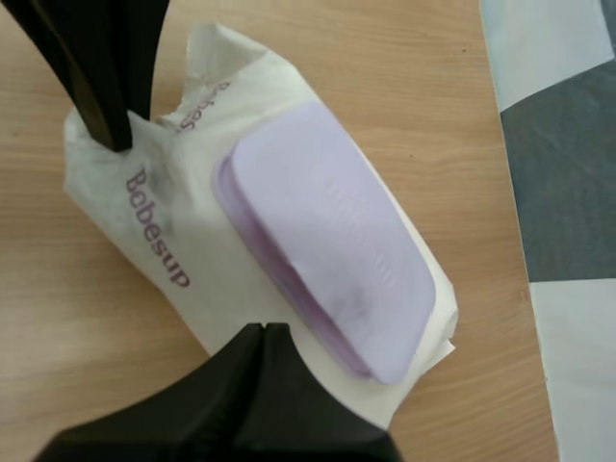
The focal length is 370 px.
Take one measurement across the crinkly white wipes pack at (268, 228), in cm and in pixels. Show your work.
Real size ≈ 17.0 cm
Endpoints: (167, 114), (410, 389)
Size in pixels = √((410 - 167)² + (389 - 114)²) = 367 px
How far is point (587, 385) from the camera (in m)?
0.28
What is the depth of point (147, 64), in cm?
13.2
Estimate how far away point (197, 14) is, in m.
0.23
